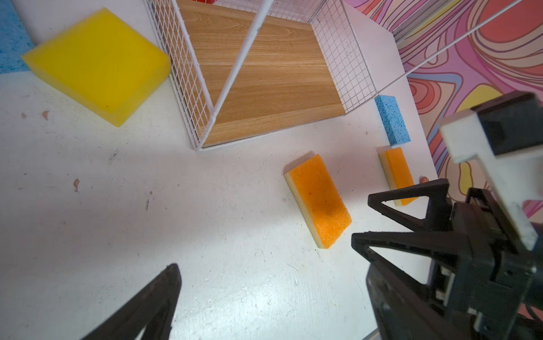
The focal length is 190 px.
If a horizontal line swept up the image from its bottom edge, which would it touch first, the orange rectangular foam sponge near (398, 176) or the yellow sponge near (99, 61)? Answer in JSON.
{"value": "the orange rectangular foam sponge"}
If the photo were rotated 180 degrees, which side of the yellow sponge near (99, 61) would the orange rectangular foam sponge near (398, 176) be on, left or right? Answer in JSON.
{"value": "left"}
If a line-scan sensor read this frame column by column starting from the left edge, which would it capture first, the orange rectangular foam sponge near (398, 176) or the yellow sponge near (99, 61)? Answer in JSON.
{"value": "the yellow sponge"}
